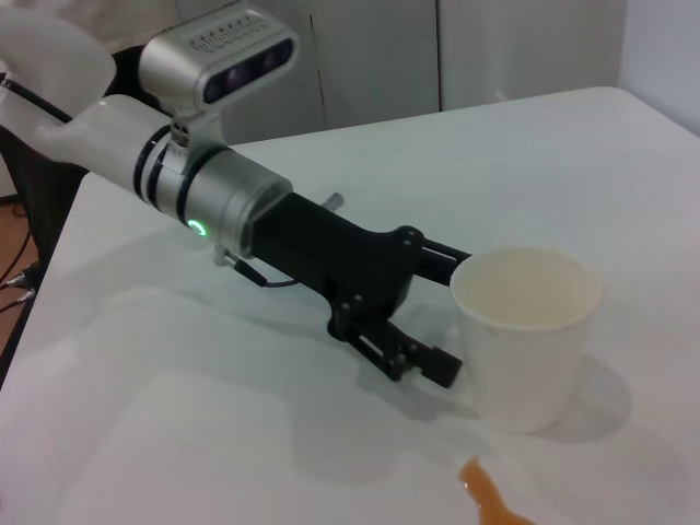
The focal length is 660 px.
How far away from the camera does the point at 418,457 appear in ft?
1.183

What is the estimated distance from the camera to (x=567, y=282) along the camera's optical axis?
354mm

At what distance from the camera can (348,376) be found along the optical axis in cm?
41.5

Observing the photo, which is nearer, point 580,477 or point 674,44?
point 580,477

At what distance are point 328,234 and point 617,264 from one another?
0.790 ft

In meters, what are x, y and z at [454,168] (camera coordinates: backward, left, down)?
(-0.639, -0.093, -0.092)

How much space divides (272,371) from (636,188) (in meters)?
0.363

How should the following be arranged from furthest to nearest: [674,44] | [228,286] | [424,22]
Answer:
[424,22] → [674,44] → [228,286]

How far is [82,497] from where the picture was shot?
0.355 metres

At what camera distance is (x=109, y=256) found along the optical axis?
0.554 meters

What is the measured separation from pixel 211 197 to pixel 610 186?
37.5cm

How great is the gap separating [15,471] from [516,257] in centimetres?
30.2

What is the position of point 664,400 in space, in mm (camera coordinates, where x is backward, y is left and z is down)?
(-383, -176, 78)

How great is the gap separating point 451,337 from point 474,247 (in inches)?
4.39

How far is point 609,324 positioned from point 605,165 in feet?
0.764

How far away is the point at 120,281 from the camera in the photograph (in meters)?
0.522

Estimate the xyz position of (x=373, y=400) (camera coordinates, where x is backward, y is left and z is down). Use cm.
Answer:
(-39.7, -1.0, 8.2)

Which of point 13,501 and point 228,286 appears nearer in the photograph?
point 13,501

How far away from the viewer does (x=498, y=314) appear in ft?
1.218

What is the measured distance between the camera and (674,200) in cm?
56.1

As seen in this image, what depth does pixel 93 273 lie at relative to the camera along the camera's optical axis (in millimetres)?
534

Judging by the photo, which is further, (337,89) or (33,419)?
(337,89)

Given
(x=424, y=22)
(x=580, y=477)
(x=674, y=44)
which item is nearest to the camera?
(x=580, y=477)
